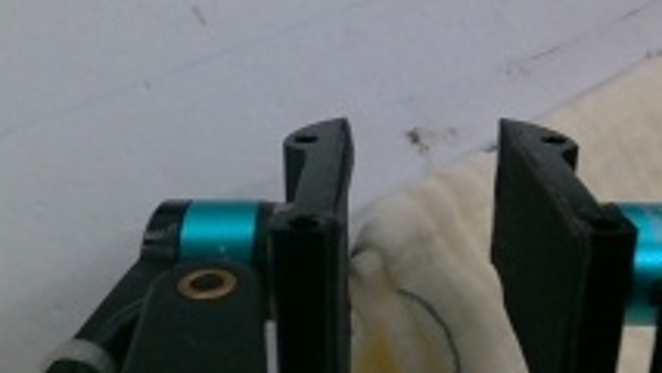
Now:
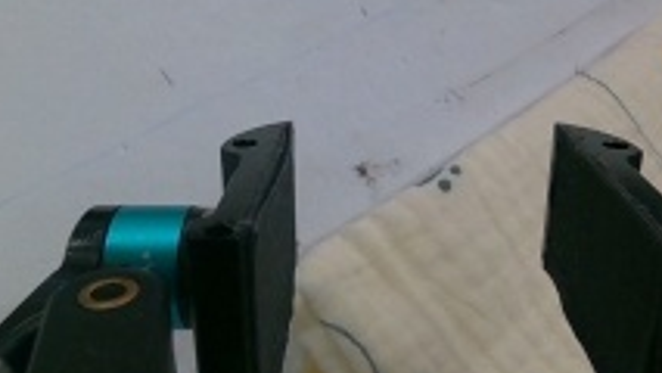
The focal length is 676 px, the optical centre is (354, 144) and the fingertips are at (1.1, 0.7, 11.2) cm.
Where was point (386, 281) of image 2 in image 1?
[457, 254]
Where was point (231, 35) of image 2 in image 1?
out of view
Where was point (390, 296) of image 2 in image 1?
[463, 272]
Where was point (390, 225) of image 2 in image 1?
[452, 195]
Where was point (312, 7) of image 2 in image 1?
out of view
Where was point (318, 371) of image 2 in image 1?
[386, 353]
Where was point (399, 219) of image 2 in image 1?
[469, 184]
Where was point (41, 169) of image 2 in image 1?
[49, 100]
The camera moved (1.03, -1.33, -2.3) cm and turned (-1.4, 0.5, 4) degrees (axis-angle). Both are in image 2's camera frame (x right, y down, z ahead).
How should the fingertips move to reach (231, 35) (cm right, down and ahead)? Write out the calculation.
Same point in image 1: out of view, so can't triangulate
Estimated depth ≈ 19.1 cm
Right of the camera = (x - centre x) * depth / focal length = (231 - 354) * 19.1 / 676 = -3.5 cm
Down from the camera = (y - centre y) * depth / focal length = (35 - 144) * 19.1 / 676 = -3.1 cm
From the fingertips = (right, down, depth) - fingertips = (-3.5, -3.1, 19.1) - (1.1, 0.7, 11.2) = (-4.6, -3.8, 7.9) cm
Would closing now pinch that exact spot? no
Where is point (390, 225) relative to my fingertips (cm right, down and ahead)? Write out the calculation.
Same point in image 1: (452, 195)
Lens distortion: small
Corrected for the turn = (452, 195) rotated by (1.4, -0.5, -4) degrees = (449, 172)
Shift in x = 449 - 390 = 59 px
Pixels from centre = 449 - 354 = 95 px
Depth = (focal length * move right - pixels from centre * move ahead) / shift = (676 * 1.03 - 95 * (-2.3)) / 59 = (696.28 - (-218.5)) / 59 = 914.78 / 59 = 15.5 cm
Right of the camera = (x - centre x) * depth / focal length = (390 - 354) * 15.5 / 676 = 0.8 cm
Down from the camera = (y - centre y) * depth / focal length = (225 - 144) * 15.5 / 676 = 1.9 cm
From the fingertips = (right, down, depth) - fingertips = (0.8, 1.9, 15.5) - (1.1, 0.7, 11.2) = (-0.3, 1.2, 4.3) cm
Would closing now pinch that exact spot? no
